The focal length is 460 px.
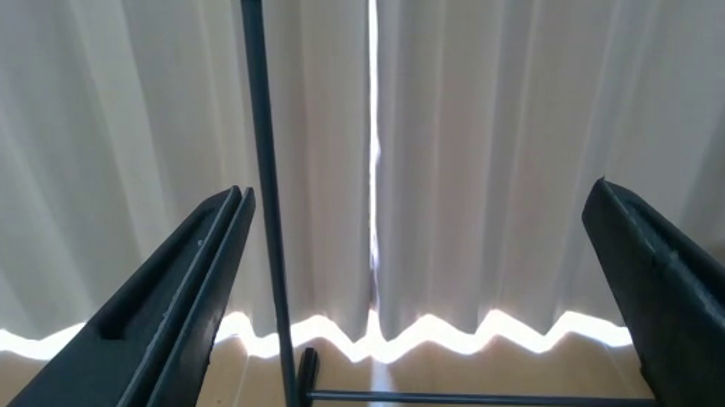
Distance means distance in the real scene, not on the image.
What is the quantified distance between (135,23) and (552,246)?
2.734 ft

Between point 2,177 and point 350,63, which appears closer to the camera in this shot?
point 350,63

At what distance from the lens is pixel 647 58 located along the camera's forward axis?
74.4cm

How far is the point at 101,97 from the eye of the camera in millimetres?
825

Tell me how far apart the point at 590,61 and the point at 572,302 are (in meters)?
0.531

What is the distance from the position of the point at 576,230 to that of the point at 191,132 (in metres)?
0.755

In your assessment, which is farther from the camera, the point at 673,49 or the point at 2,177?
the point at 2,177

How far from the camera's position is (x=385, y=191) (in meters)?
0.842

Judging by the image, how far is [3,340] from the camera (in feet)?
3.520

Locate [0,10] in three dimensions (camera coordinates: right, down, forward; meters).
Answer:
(-0.566, -0.302, 0.748)

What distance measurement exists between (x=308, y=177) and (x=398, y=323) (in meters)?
0.378

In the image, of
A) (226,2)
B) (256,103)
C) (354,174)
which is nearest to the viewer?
(256,103)

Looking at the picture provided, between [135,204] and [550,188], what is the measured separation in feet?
2.652

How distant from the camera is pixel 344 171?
842mm

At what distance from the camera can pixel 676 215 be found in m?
0.861

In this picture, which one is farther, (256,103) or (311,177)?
(311,177)

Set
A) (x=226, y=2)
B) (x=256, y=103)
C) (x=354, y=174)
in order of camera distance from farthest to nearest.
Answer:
(x=354, y=174) → (x=226, y=2) → (x=256, y=103)

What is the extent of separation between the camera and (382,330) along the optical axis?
0.999m

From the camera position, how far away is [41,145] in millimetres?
858

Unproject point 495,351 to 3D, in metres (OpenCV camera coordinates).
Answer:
(0.295, 0.332, 1.003)

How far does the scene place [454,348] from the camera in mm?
1014

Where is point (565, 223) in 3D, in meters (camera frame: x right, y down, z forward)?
(0.394, 0.039, 0.876)

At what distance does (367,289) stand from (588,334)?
52.6 cm
